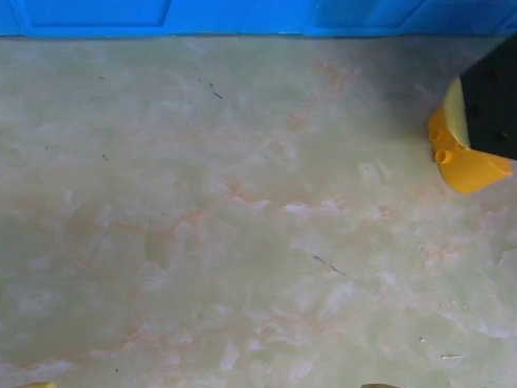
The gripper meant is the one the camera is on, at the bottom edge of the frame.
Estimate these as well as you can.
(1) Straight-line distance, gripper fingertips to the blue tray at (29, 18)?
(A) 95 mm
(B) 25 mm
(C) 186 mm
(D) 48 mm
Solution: C
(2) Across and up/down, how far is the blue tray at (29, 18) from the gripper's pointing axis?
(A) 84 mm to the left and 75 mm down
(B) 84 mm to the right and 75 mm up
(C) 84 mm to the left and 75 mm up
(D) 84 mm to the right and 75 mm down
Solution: C
